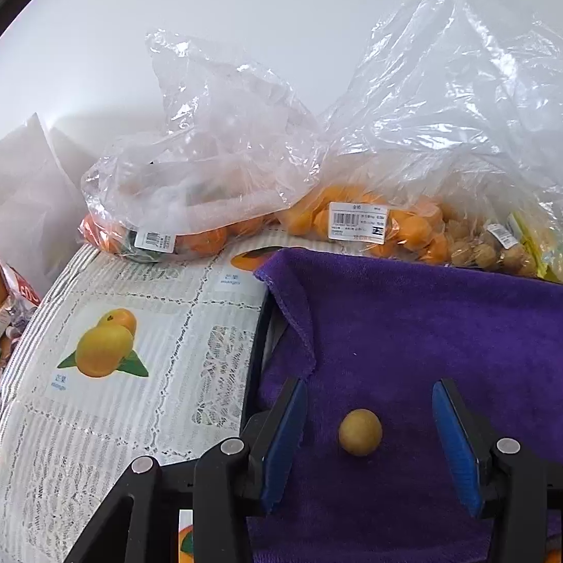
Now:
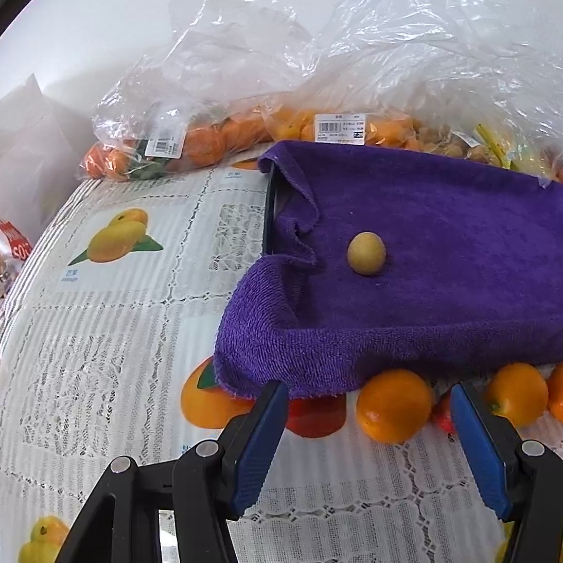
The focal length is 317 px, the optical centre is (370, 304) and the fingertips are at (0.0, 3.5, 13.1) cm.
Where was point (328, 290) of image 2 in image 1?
[314, 470]
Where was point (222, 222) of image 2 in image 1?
[210, 354]
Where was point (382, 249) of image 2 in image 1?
[378, 432]
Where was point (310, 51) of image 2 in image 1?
[315, 144]
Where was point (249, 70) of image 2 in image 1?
[246, 157]
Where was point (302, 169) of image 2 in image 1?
[304, 287]
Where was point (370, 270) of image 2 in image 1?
[363, 454]
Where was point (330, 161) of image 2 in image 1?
[338, 277]
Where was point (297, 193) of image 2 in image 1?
[292, 330]
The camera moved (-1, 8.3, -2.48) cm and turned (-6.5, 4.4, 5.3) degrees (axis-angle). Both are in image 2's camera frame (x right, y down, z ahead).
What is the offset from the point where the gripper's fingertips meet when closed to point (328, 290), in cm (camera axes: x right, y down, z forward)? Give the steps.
In image 1: (314, 470)
Lens distortion: too large to triangulate
Estimated depth: about 18.4 cm
Right of the camera = (x - centre x) * depth / focal length = (328 - 370) * 18.4 / 317 = -2.4 cm
Down from the camera = (y - centre y) * depth / focal length = (290 - 304) * 18.4 / 317 = -0.8 cm
Offset = (right, down, depth) - fingertips = (-2.4, -0.8, 18.4) - (0.0, 3.5, 13.1) = (-2.4, -4.3, 5.3) cm
Is that point where the fingertips would close? no
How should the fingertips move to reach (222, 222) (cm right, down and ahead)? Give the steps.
In image 1: (210, 354)
Lens distortion: too large to triangulate
Estimated depth: about 21.3 cm
Right of the camera: about -11.1 cm
Down from the camera: about -6.1 cm
Offset = (right, down, depth) - fingertips = (-11.1, -6.1, 21.3) - (0.0, 3.5, 13.1) = (-11.1, -9.6, 8.2) cm
Is that point where the fingertips would close? no
